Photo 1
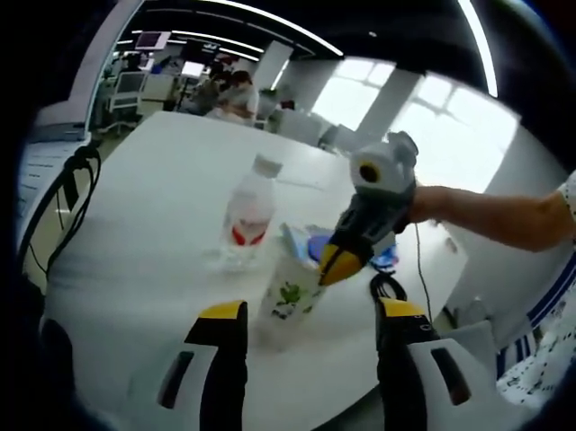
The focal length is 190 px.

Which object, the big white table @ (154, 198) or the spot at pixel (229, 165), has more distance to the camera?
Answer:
the spot at pixel (229, 165)
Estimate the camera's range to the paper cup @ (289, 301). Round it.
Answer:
20 cm
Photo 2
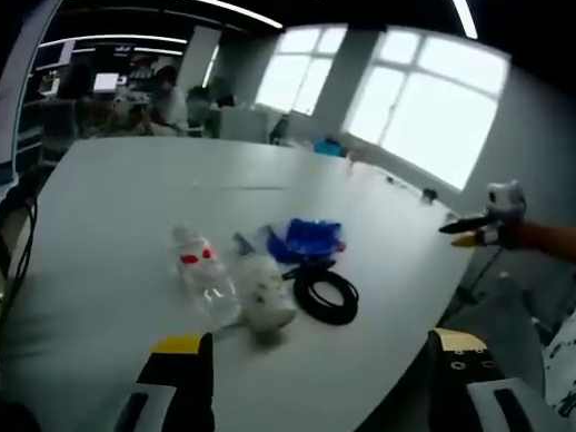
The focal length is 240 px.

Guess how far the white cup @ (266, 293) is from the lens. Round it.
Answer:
26 cm
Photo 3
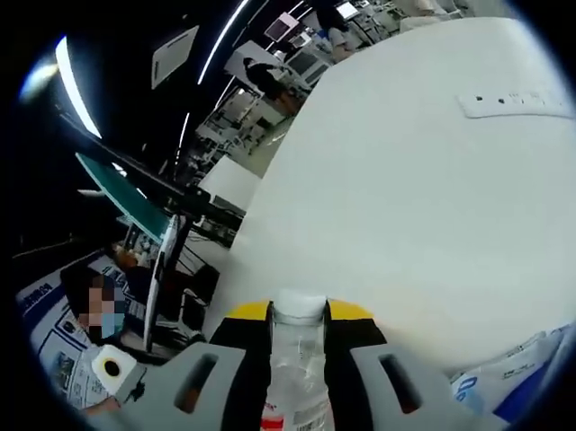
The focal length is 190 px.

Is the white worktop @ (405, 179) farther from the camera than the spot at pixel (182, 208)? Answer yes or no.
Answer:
no
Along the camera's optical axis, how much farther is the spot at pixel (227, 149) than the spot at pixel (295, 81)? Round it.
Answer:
185 cm
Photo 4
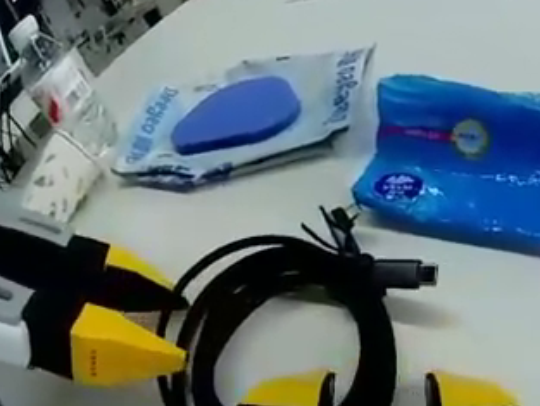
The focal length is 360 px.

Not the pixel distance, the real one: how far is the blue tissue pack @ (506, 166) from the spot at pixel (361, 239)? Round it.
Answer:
8 cm
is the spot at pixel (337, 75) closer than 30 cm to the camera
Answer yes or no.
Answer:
yes
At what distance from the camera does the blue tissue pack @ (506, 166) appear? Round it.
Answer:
14 cm
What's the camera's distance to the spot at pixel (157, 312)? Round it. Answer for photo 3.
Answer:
24 cm
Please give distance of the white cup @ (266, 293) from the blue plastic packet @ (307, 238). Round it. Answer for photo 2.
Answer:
21 cm
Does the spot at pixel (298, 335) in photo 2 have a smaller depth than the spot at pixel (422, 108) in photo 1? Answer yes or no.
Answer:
yes
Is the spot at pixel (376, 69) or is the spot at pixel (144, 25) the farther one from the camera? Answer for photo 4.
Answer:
the spot at pixel (144, 25)
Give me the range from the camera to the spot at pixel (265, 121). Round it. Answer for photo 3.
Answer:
420 cm
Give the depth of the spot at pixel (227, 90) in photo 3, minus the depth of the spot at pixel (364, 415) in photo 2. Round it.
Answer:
398 cm
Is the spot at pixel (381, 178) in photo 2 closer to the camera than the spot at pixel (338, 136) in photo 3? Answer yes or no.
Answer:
no
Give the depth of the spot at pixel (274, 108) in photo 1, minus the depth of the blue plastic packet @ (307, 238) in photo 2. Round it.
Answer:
200 cm
